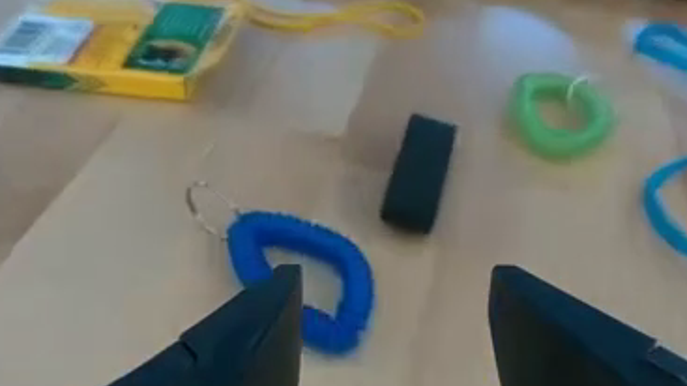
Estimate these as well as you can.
Q: To bring the yellow printed box at 113,45 into line with the stationary gripper, toward which side of the picture should it be moved?
A: right
Q: In the frame, is the small black clip at 422,171 right or left of the jaws?
A: right
Q: Gripper should avoid the yellow printed box at 113,45. Up or down in the image?
A: down
Q: If you start at the yellow printed box at 113,45 and move toward the small black clip at 422,171 in the picture, do you go down or up?
A: down
